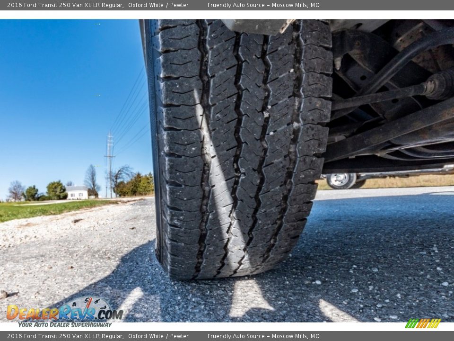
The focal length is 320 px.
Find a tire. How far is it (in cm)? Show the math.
Position in the image: (235, 141)
Edges: (220, 275), (247, 35)
Span in pixels = sqrt((247 - 220)^2 + (275 - 35)^2) = 242 px
Actual span ≈ 31.0 cm
Distance from the camera = focal length * actual span / span in pixels = 320 * 31.0 / 242 = 41.0 cm
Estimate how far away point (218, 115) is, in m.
0.394
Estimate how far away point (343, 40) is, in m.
0.433
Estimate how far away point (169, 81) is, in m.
0.381
